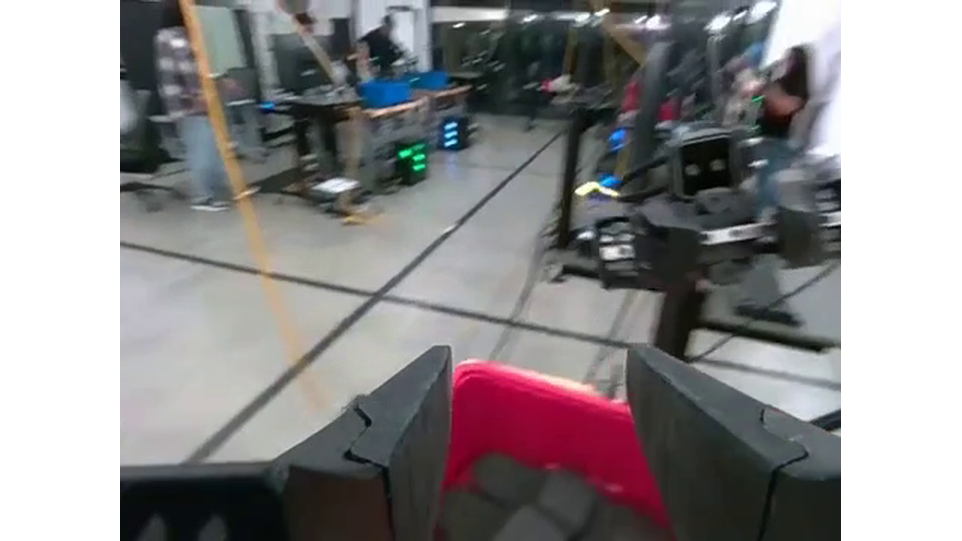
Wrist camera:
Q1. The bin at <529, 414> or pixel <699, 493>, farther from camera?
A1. The bin at <529, 414> sits farther back.

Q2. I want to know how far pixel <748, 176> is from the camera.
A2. Roughly 0.374 meters.

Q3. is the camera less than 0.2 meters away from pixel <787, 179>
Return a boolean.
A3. false

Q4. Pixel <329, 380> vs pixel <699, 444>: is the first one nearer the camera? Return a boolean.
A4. false

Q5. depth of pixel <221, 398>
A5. I'd say 2.257 meters.

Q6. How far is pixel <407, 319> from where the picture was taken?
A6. 2.904 meters, roughly.

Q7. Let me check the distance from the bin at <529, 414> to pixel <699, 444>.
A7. Looks like 0.687 meters.

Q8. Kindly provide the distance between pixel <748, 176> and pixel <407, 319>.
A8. Straight line: 2.636 meters.

